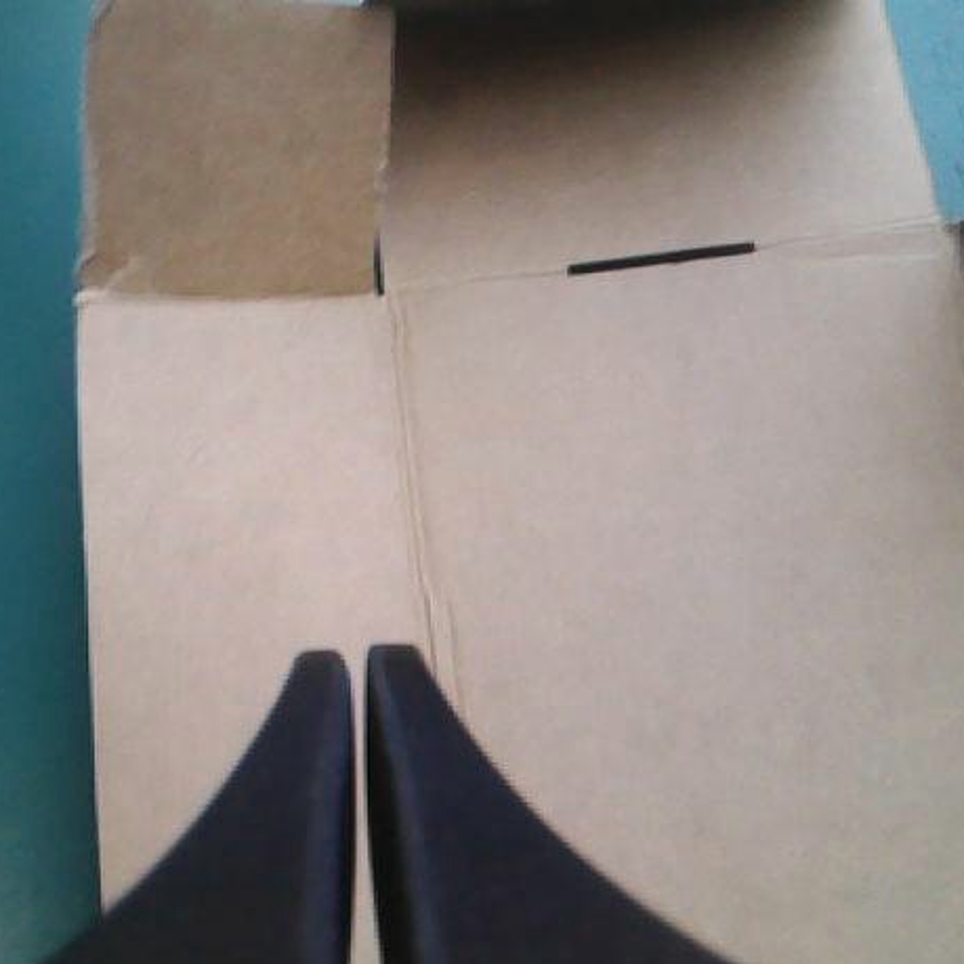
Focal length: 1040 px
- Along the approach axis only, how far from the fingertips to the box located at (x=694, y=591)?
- 0.198 m more.
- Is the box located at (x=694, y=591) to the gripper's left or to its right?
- I'm going with right.
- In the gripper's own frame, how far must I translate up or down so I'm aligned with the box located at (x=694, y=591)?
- Move the gripper 0.090 m down.
